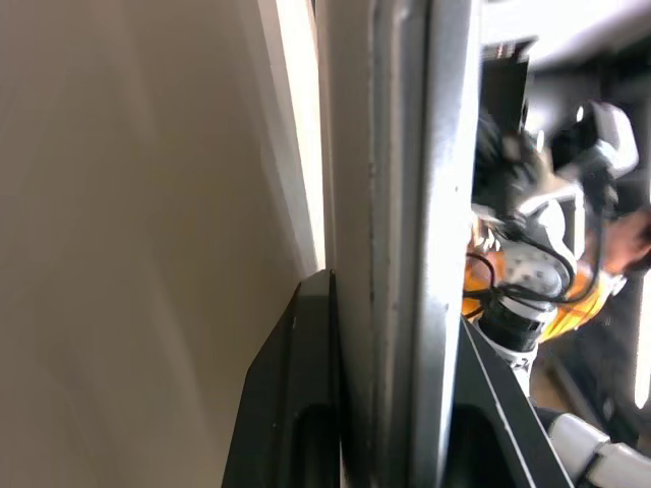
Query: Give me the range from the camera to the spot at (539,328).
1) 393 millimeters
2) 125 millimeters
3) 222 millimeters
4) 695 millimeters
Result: 1)
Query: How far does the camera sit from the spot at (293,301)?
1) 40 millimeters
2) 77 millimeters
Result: 2)
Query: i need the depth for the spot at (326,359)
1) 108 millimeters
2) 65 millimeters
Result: 2)
